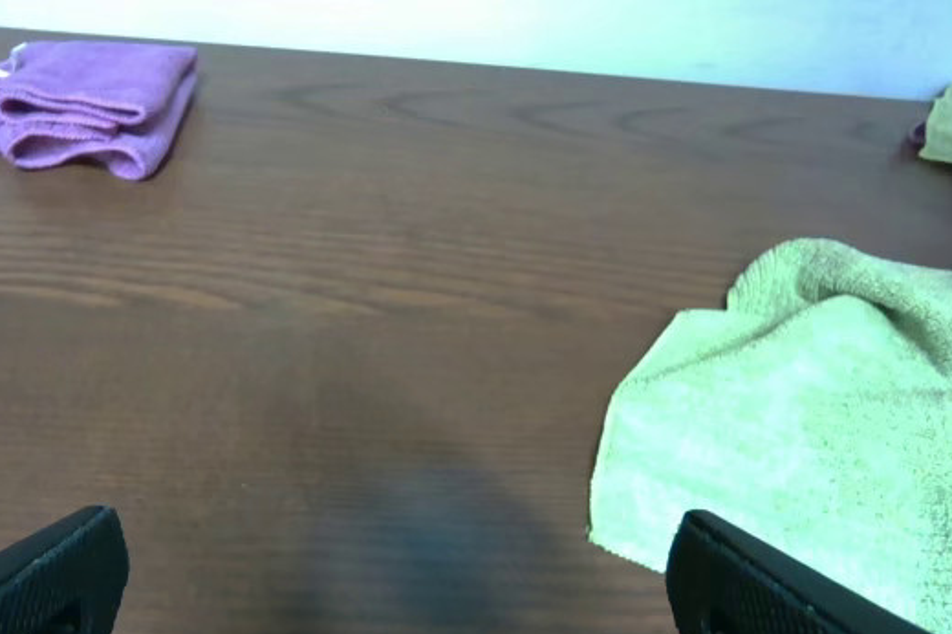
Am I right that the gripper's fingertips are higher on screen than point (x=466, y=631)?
yes
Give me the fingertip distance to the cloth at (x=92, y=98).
approx 37cm
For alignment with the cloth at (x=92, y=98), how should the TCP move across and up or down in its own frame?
left: 19cm and up: 4cm
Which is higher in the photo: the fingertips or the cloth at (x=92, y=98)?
the cloth at (x=92, y=98)
